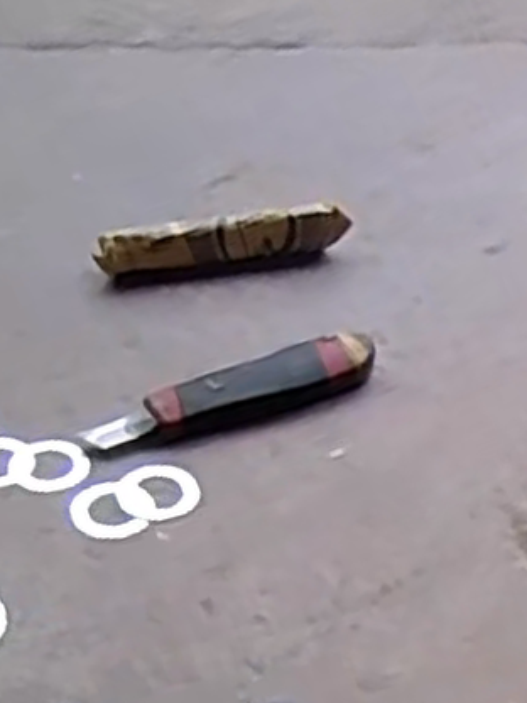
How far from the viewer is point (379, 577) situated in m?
0.54

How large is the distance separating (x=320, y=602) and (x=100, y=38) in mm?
722

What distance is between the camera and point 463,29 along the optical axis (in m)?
1.13

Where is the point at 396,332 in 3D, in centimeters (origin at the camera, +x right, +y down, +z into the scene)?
(7.9, -1.2, 71.5)

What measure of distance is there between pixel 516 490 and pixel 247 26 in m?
0.68

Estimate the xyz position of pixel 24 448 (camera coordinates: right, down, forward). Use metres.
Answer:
(-0.121, 0.049, 0.598)

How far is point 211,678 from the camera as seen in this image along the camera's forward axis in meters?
0.49

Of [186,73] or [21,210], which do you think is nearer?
[21,210]

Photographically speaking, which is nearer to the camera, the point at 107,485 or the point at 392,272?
the point at 107,485

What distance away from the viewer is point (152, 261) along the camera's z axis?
0.74 m

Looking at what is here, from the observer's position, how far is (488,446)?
2.043 feet

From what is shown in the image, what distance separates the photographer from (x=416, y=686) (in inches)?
19.27

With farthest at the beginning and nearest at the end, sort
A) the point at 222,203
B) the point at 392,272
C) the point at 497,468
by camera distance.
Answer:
the point at 222,203 → the point at 392,272 → the point at 497,468

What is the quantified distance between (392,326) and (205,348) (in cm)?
12.0

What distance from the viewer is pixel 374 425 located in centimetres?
63.7

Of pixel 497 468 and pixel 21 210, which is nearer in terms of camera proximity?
pixel 497 468

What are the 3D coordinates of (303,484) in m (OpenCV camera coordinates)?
(0.020, 0.066, 0.594)

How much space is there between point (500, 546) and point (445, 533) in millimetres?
27

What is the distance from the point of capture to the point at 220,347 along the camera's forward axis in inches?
26.84

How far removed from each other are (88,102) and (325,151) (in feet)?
0.64

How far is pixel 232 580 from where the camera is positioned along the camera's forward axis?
1.758 feet

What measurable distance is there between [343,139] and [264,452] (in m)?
0.40

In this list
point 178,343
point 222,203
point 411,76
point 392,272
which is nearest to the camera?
point 178,343
